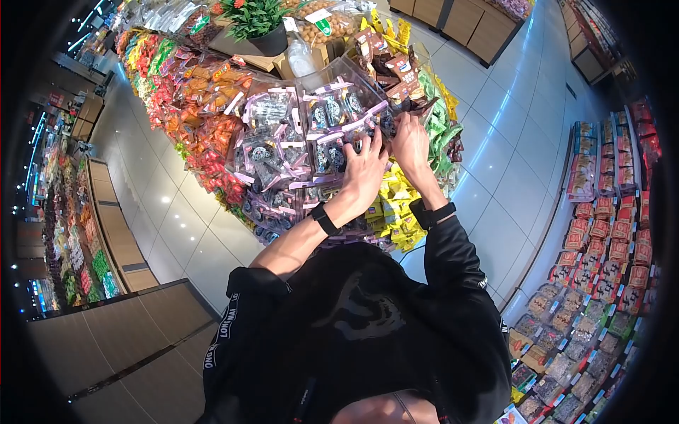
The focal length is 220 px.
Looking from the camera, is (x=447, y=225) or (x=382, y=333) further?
(x=447, y=225)

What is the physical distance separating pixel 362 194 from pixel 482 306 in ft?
0.974

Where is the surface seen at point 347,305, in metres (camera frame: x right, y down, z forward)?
(0.016, 0.149, 0.319)

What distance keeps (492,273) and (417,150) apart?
1.721 m

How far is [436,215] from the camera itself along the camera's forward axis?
0.400 meters

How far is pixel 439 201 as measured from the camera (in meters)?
0.394

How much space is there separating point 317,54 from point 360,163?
0.294m

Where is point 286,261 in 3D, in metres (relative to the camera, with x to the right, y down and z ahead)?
(-0.089, 0.087, 0.368)

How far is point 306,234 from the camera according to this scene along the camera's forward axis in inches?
14.73

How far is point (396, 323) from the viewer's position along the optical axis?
0.927 ft

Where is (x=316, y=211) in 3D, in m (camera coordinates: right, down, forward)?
(-0.036, 0.000, 0.383)

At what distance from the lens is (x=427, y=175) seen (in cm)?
40.2

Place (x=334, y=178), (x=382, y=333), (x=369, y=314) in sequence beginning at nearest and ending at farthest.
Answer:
1. (x=382, y=333)
2. (x=369, y=314)
3. (x=334, y=178)

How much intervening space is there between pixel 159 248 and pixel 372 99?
2722 mm

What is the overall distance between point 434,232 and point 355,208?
6.92 inches

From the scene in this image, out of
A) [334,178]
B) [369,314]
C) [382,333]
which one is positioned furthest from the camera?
[334,178]

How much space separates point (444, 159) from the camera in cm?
67.9

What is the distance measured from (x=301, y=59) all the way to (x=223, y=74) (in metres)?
0.222

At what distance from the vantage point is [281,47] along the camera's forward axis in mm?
393

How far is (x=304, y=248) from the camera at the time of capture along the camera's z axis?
37.8 centimetres

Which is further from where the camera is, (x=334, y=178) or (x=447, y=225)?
(x=334, y=178)

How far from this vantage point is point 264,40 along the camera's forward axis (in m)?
0.340

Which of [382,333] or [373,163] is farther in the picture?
[373,163]
